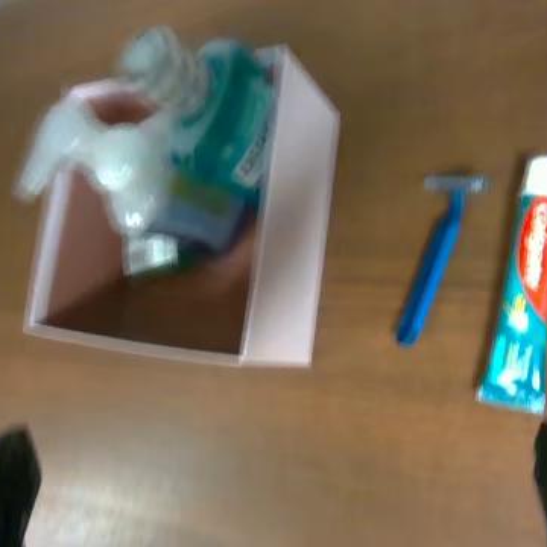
If this photo were flipped top-to-bottom, on which side of centre would the toothpaste tube be: left or right? right
Would you agree or disagree with calling it a mistake to say the toothpaste tube is left of the gripper from the camera's view? agree
